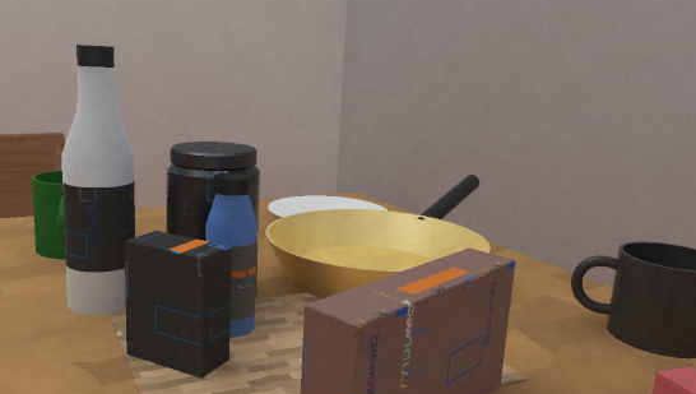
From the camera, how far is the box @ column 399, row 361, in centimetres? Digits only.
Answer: 36.8
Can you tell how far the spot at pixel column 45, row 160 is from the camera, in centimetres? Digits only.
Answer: 185.8
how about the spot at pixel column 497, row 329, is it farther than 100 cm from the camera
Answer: No
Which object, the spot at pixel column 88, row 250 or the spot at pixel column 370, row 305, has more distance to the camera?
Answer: spot at pixel column 88, row 250
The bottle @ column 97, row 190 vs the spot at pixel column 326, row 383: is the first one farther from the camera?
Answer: Yes
